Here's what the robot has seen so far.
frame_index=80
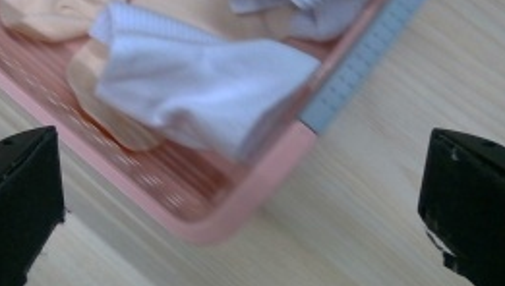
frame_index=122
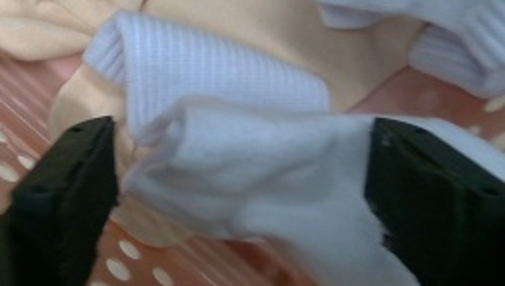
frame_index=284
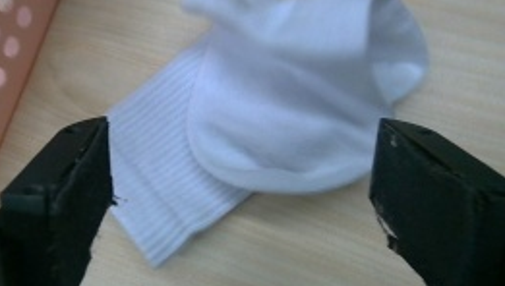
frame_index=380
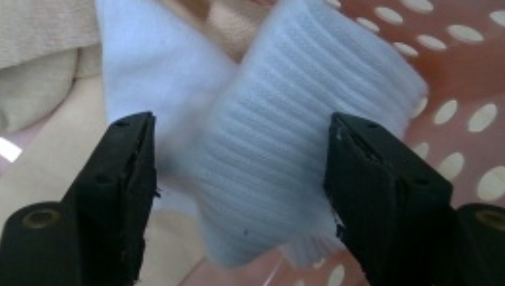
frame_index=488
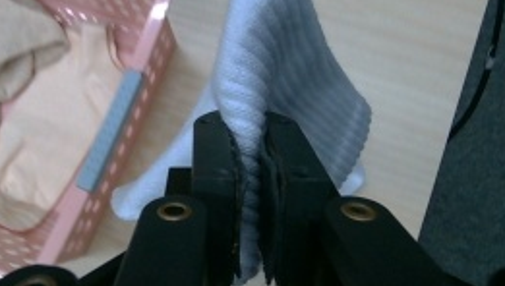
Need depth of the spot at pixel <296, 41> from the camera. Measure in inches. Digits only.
5.0
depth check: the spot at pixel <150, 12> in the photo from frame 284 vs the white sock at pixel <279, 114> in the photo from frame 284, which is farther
spot at pixel <150, 12> in the photo from frame 284
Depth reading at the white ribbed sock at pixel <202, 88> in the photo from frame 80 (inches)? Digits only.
8.0
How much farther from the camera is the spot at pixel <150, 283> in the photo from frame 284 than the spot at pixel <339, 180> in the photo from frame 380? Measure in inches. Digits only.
3.3
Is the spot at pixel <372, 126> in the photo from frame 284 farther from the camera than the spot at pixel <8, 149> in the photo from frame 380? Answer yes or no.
yes
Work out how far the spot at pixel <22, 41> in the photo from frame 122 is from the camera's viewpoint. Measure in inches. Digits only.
5.4
